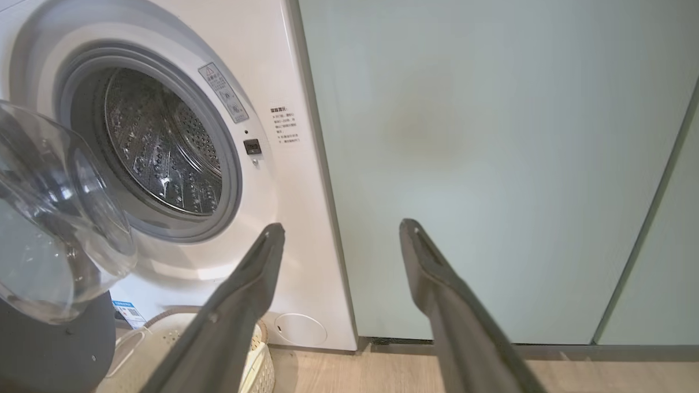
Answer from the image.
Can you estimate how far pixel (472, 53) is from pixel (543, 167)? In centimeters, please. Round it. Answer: ~17 centimeters
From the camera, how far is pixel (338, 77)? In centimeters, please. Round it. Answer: ~33 centimeters
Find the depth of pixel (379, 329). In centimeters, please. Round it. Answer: ~55 centimeters
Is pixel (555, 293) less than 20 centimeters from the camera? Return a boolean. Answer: false
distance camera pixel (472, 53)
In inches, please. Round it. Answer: ~12 inches
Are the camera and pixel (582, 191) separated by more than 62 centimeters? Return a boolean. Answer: false
